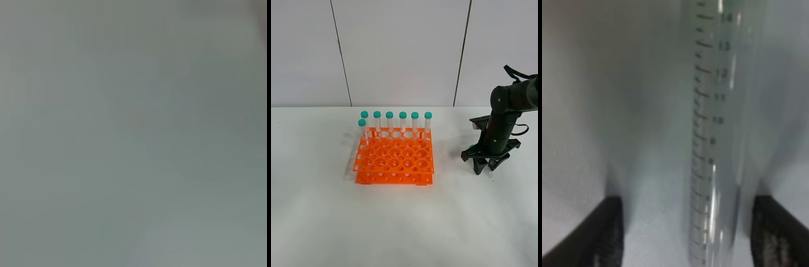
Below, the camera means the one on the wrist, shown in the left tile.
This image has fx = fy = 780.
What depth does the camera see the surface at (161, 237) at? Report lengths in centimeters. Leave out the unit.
39.6
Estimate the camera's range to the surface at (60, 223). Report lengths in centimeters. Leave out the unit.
41.1
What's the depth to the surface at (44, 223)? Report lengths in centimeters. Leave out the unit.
41.2
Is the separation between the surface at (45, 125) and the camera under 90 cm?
Yes
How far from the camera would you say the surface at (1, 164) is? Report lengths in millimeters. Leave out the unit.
444
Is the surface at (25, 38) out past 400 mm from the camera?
Yes
